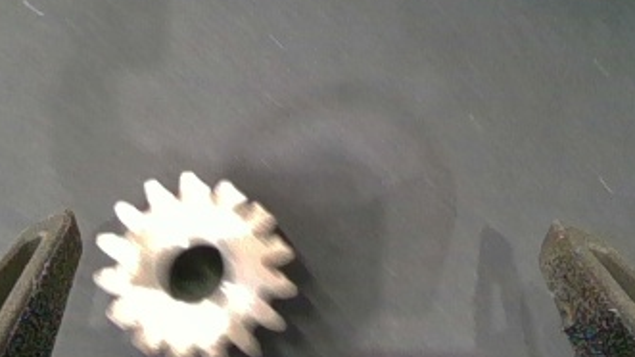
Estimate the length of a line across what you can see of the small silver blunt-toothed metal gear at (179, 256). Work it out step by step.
Physical size ≈ 4.0 cm
Edge pixels: (125, 202), (252, 328)
Size in pixels = √((252 − 125)² + (328 − 202)²) = 179 px
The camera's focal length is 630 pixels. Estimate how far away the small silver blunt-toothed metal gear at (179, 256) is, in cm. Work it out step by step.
Distance from the camera = focal length × physical size / size in pixels = 630 × 4.0 / 179 = 14.1 cm
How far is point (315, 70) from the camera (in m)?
0.160
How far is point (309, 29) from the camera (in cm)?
15.8
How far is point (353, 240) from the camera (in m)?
0.165
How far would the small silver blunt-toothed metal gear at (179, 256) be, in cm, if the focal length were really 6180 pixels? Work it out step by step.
Distance from the camera = focal length × physical size / size in pixels = 6180 × 4.0 / 179 = 138.1 cm
